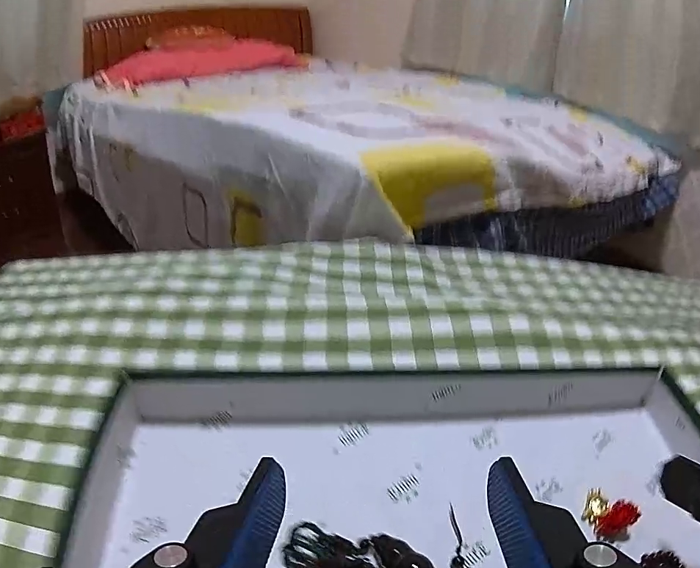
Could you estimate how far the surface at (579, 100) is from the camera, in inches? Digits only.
58.2

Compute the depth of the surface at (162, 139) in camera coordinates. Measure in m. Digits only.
0.832

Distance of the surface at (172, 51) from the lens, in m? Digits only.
1.776

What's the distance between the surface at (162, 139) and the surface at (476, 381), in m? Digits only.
0.825

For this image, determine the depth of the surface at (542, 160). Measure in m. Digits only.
0.720

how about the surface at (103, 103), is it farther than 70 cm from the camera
yes

